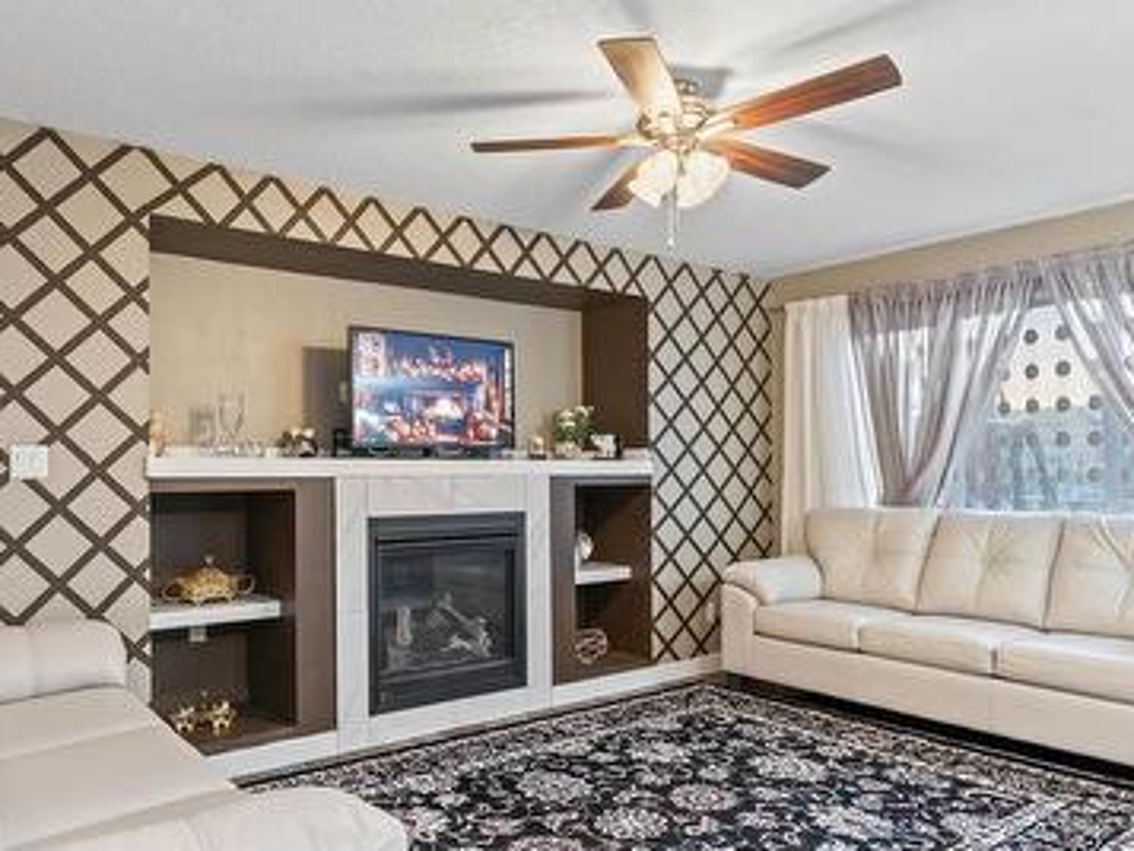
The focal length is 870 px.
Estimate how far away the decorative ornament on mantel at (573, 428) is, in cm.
493.4
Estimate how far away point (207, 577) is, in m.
3.707
